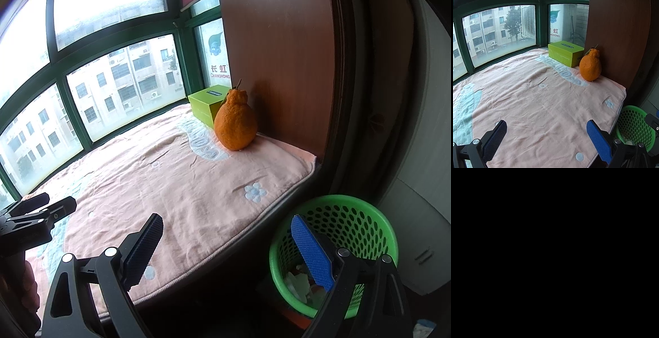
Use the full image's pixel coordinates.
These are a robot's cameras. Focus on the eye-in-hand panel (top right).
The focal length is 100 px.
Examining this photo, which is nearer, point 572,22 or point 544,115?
point 544,115

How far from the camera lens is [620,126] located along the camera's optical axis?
1.521 feet

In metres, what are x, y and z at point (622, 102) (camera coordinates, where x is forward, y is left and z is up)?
(0.350, -0.286, -0.069)

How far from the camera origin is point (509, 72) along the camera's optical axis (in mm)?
486

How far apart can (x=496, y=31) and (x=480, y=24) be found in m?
0.138

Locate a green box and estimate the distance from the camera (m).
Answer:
[565, 53], 0.518 m

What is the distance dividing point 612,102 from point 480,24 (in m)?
0.831

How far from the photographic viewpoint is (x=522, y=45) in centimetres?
74.1

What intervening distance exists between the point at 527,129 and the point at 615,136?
1.105 ft

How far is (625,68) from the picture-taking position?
37.6 centimetres

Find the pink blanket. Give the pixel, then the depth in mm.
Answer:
(530, 96), 354 mm

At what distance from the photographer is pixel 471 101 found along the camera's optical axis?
30.9 cm

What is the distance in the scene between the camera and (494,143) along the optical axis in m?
0.063

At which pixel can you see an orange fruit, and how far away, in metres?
(590, 68), 0.400 metres

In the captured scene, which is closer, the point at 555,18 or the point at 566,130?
the point at 566,130

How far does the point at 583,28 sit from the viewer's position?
105.5 cm

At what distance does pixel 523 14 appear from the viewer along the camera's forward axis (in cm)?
59.5

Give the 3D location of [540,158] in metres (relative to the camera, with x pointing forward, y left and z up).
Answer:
(0.187, 0.034, -0.180)

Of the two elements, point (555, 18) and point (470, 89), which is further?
point (555, 18)

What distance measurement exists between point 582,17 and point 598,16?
0.809 m
